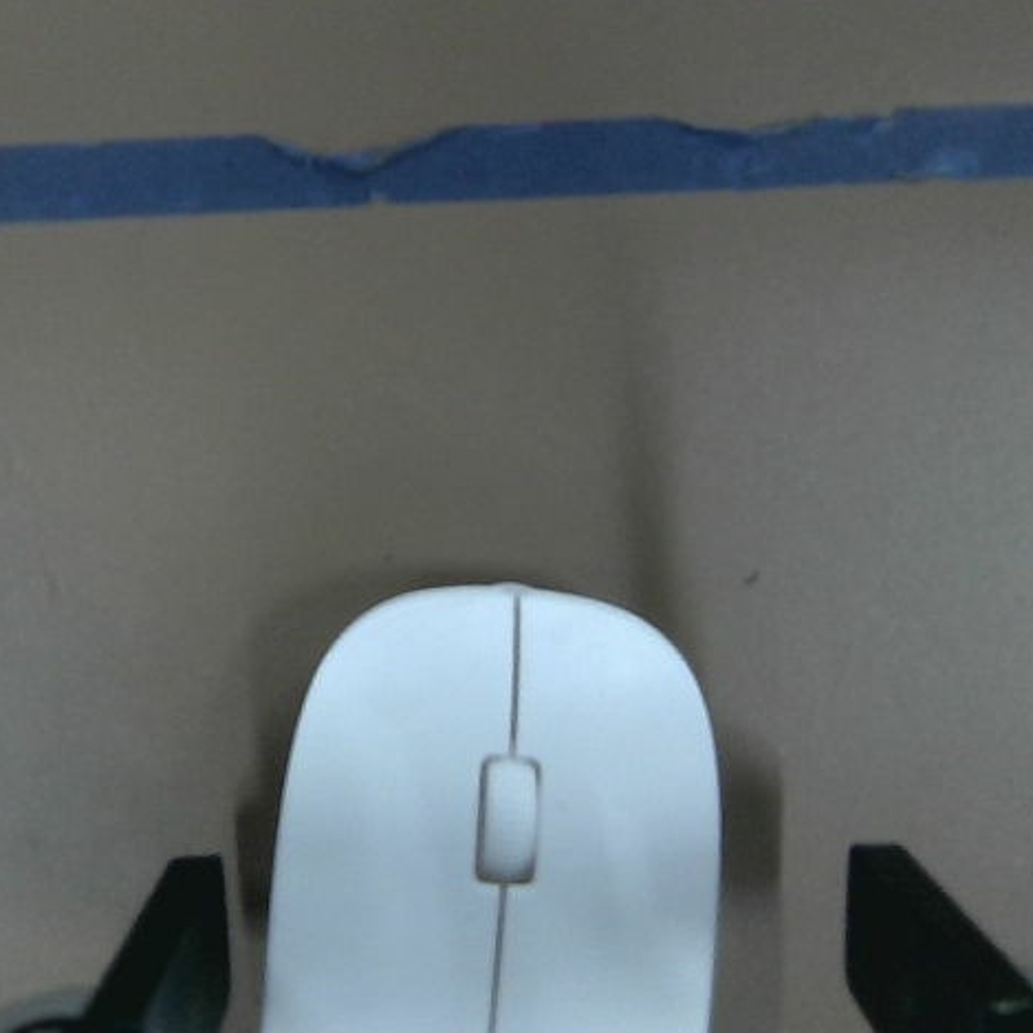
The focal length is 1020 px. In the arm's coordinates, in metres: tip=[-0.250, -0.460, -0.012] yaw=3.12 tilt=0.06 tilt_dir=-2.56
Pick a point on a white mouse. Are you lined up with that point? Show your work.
White mouse: at (494, 838)
Where the gripper would land: (529, 873)
Offset right in the image ~ -0.007 m
Offset up in the image ~ 0.018 m
Image right, in the arm's axes = (cos(yaw), sin(yaw)) = (cos(3.12), sin(3.12)) = (-1.000, 0.022)
Image up, in the arm's axes = (-sin(yaw), cos(yaw)) = (-0.022, -1.000)
Move = offset right * image right + offset up * image up = -0.007 * (-1.000, 0.022) + 0.018 * (-0.022, -1.000) = (0.007, -0.018) m
New position = tip + move = (-0.250, -0.460) + (0.007, -0.018) = (-0.243, -0.478) m
Length of the move = sqrt(0.007**2 + (-0.018)**2) = 0.019 m
Lined up (within 0.02 m)? 0.019 < 0.02, so yes
